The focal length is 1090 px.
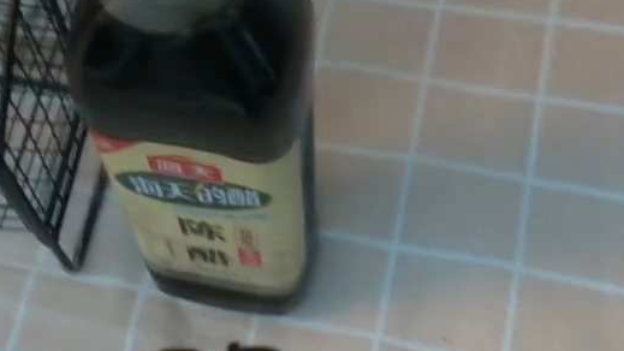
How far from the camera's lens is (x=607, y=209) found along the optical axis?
45.8 cm

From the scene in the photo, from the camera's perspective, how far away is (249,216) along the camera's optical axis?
34.2 centimetres

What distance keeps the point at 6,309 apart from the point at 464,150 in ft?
0.665

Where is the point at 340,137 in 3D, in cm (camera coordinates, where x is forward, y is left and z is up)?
(47.2, -1.2, 1.6)

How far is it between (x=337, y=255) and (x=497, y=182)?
0.240 feet

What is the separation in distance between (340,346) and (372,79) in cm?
12.1

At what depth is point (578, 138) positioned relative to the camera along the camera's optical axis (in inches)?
18.53

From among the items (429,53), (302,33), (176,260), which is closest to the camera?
(302,33)

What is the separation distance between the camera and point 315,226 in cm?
42.3

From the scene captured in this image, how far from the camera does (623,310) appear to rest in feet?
1.446

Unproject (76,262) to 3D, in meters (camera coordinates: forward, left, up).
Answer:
(0.447, 0.098, -0.036)

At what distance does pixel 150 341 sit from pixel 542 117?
189 mm

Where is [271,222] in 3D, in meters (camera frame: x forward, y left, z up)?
(0.346, 0.013, -0.015)

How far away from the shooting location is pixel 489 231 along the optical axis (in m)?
0.454

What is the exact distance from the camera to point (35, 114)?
47.3 centimetres

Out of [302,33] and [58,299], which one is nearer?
[302,33]

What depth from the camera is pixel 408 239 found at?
0.453 m

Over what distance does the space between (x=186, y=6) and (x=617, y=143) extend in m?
0.268

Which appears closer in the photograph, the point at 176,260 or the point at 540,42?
the point at 176,260

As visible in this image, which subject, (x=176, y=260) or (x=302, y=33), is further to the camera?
(x=176, y=260)

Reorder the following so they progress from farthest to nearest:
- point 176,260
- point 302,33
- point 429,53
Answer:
point 429,53 > point 176,260 > point 302,33

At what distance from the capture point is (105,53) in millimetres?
273

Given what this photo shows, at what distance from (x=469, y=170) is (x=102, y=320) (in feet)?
0.539
